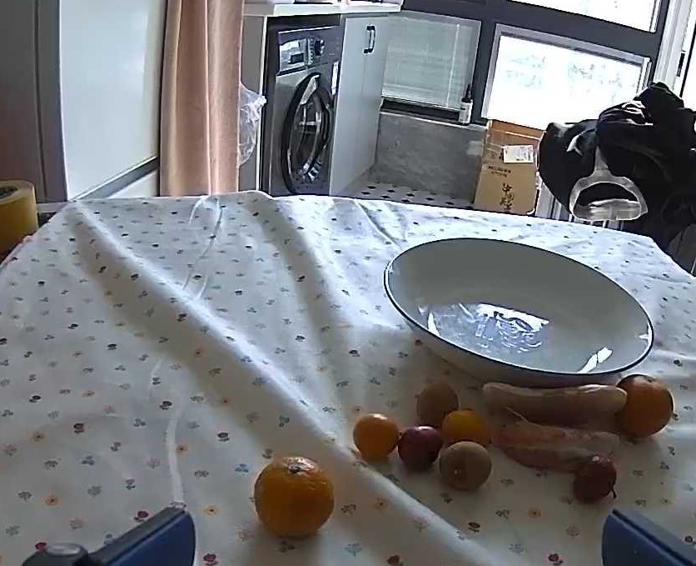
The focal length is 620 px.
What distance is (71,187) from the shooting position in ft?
3.578

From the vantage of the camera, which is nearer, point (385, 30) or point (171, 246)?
point (171, 246)

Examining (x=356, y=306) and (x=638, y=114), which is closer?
(x=356, y=306)

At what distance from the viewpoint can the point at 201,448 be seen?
340 millimetres

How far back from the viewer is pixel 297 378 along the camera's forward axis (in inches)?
16.12

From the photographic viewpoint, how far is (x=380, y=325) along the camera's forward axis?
47.6 cm

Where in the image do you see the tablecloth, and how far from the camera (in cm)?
(116, 353), 41.4 cm

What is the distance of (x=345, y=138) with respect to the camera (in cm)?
263.3

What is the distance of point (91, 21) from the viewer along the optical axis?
3.342 ft

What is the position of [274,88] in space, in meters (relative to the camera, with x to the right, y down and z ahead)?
(-0.232, -0.601, 1.841)

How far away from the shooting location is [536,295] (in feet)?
1.694

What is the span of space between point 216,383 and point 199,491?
0.093 m

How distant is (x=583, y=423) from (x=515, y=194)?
2.411m

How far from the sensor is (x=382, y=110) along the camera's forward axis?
3.047 m

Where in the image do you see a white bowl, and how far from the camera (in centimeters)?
(623, 303), 47.7 centimeters

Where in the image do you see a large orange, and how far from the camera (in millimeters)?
(292,494), 279 millimeters

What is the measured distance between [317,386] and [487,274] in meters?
0.203

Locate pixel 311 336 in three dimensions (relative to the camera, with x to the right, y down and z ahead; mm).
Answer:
(-27, 39, 456)

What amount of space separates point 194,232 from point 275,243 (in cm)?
8.7

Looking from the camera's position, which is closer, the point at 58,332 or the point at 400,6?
the point at 58,332
